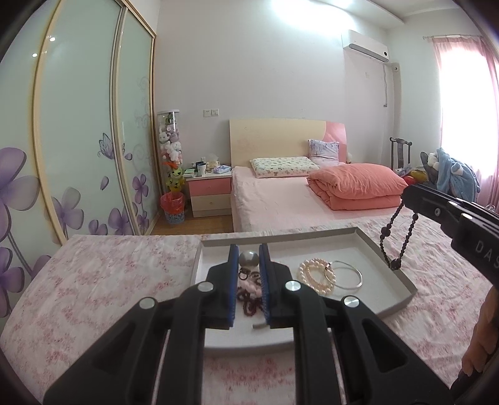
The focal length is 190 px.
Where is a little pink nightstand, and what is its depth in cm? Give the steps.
Pixel: (210, 192)
Endpoints: (208, 173), (211, 216)
Apparent span = √((211 - 208)² + (216 - 173)²) = 43 px
True span ≈ 46.8 cm
Depth = focal length × true span / apparent span = 190 × 46.8 / 43 = 206.8 cm
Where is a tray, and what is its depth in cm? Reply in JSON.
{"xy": [385, 291], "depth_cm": 23.2}
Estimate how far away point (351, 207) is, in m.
1.165
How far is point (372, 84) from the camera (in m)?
2.010
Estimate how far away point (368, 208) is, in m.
1.160
